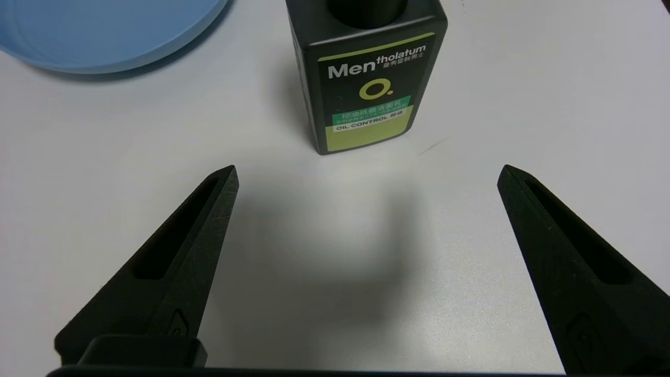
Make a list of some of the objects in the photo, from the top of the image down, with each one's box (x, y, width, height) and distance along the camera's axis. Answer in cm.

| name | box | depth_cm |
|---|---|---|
| black bottle | [286, 0, 162, 154] | 14.7 |
| blue plate | [0, 0, 228, 74] | 26.1 |

